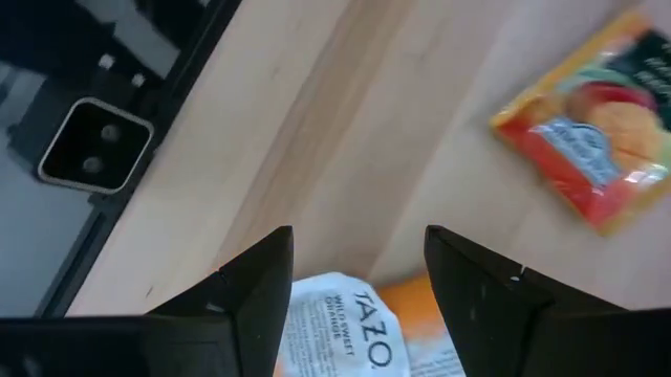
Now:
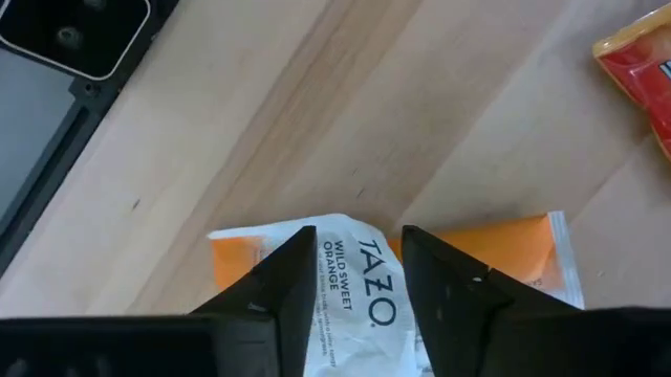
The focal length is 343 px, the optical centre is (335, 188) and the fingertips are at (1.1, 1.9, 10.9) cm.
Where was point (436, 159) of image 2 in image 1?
[393, 218]
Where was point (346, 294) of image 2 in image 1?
[348, 342]
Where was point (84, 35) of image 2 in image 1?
[103, 161]
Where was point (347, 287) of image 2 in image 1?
[348, 335]
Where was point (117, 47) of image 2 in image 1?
[127, 165]
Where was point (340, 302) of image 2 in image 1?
[343, 348]
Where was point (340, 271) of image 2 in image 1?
[341, 322]
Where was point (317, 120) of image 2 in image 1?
[292, 202]
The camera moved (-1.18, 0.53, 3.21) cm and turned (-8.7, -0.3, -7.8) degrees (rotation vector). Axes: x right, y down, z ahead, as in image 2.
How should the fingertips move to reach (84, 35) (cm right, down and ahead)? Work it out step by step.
In image 1: (103, 161)
Lens distortion: small
With the camera's turn undone = (103, 161) rotated by (8.7, 0.3, 7.8) degrees = (108, 75)
Parallax in y = 75 - 35 = 40 px
Pixels from centre = 75 - 188 = -113 px
Depth = (focal length · move down - pixels from centre · move ahead) / parallax = (343 · 0.53 - (-113) · 3.21) / 40 = (181.79 - (-362.73)) / 40 = 544.52 / 40 = 13.6 cm
Right of the camera ≈ -10.1 cm
Down from the camera ≈ -6.2 cm
From the fingertips = (right, down, depth) - fingertips = (-10.1, -6.2, 13.6) - (1.1, 1.9, 10.9) = (-11.2, -8.1, 2.7) cm
Between the fingers? no
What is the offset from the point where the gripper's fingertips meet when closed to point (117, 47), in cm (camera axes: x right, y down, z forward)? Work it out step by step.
In image 1: (127, 165)
Lens distortion: small
With the camera's turn undone = (127, 165) rotated by (8.7, 0.3, 7.8) degrees = (132, 83)
Parallax in y = 83 - 47 = 36 px
Pixels from centre = 83 - 188 = -105 px
Depth = (focal length · move down - pixels from centre · move ahead) / parallax = (343 · 0.53 - (-105) · 3.21) / 36 = (181.79 - (-337.05)) / 36 = 518.84 / 36 = 14.4 cm
Right of the camera = (x - centre x) · depth / focal length = (117 - 335) · 14.4 / 343 = -9.2 cm
Down from the camera = (y - centre y) · depth / focal length = (47 - 188) · 14.4 / 343 = -5.9 cm
From the fingertips = (right, down, depth) - fingertips = (-9.2, -5.9, 14.4) - (1.1, 1.9, 10.9) = (-10.3, -7.8, 3.5) cm
Between the fingers? no
